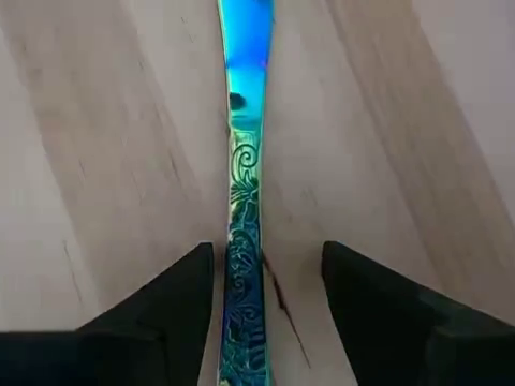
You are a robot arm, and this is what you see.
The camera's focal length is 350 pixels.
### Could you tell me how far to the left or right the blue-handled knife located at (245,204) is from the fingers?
7 mm left

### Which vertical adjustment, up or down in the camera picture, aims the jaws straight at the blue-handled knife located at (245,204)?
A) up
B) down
A

